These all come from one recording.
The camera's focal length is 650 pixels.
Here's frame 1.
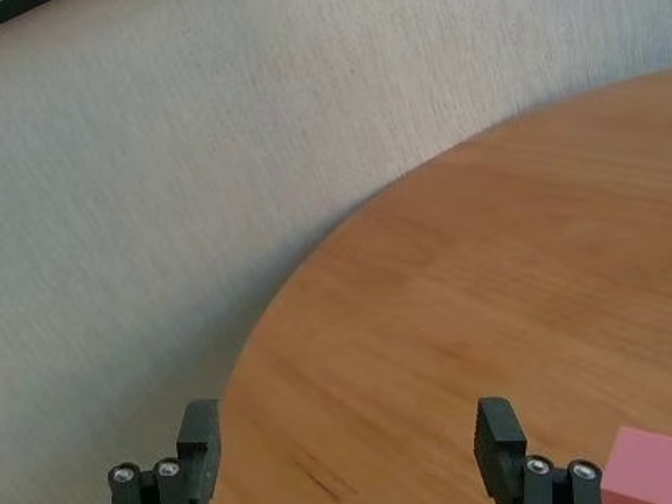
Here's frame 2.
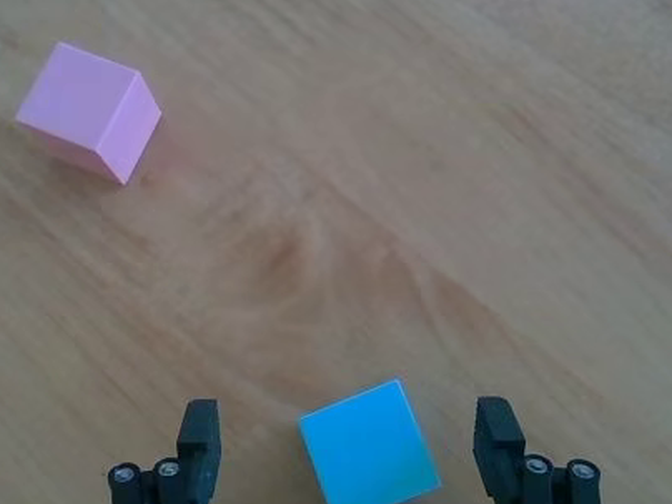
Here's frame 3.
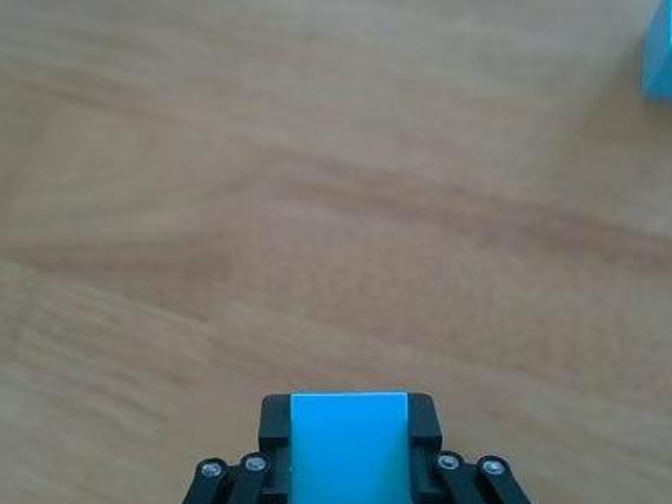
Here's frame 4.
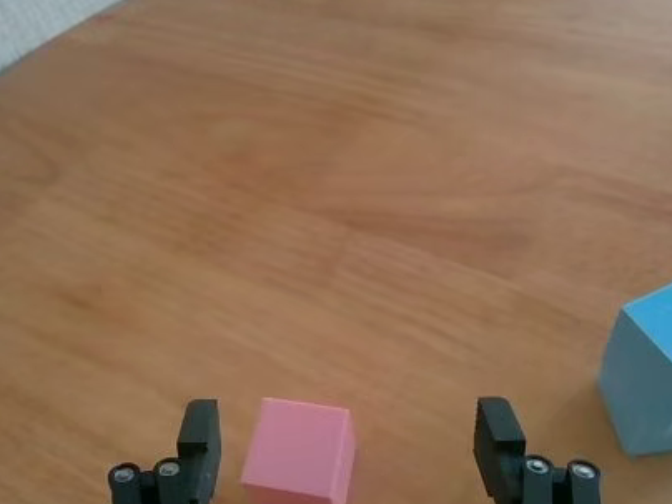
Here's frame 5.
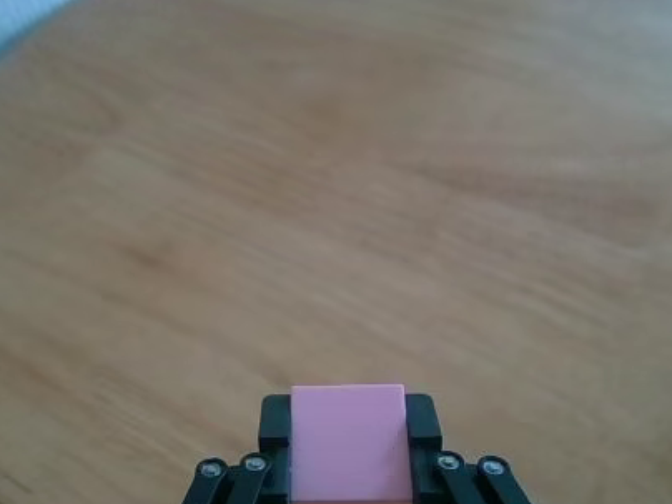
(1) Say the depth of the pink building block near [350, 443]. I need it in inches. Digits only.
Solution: 6.4
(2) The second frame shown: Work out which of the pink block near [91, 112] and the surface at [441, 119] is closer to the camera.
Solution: pink block near [91, 112]
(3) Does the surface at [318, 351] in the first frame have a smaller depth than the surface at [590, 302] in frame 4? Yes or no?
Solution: No.
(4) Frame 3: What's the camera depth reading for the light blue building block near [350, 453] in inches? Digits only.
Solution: 6.4
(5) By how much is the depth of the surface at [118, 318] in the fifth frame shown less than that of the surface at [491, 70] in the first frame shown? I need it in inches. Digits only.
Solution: 12.2
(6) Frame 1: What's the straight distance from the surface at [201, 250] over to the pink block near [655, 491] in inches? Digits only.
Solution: 14.7
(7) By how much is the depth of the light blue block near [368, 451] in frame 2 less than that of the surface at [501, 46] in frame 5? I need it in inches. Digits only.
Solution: 6.2
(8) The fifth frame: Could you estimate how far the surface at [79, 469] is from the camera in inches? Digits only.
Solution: 8.6
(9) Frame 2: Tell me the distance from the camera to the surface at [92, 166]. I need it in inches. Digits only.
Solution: 8.6
